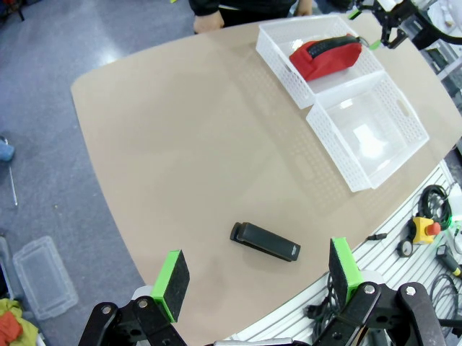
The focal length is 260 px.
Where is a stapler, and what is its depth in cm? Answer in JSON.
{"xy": [265, 241], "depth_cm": 41.1}
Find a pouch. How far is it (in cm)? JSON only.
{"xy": [325, 57], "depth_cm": 52.0}
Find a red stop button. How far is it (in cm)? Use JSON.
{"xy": [429, 229], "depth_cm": 61.5}
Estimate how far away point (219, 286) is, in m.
0.42
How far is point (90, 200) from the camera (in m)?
1.29
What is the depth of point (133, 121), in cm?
47.5
